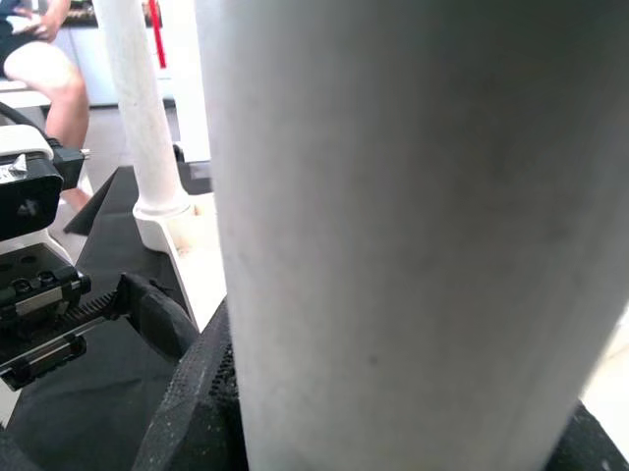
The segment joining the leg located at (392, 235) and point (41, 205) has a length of 18.3 cm.
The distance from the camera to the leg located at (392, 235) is 4.7 cm.
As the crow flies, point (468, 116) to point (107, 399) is 32.7 cm.
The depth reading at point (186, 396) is 6.6 cm.
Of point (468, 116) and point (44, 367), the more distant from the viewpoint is point (44, 367).
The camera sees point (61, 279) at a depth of 18.6 cm.
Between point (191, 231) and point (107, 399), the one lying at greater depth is point (191, 231).
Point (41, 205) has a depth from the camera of 17.5 cm.
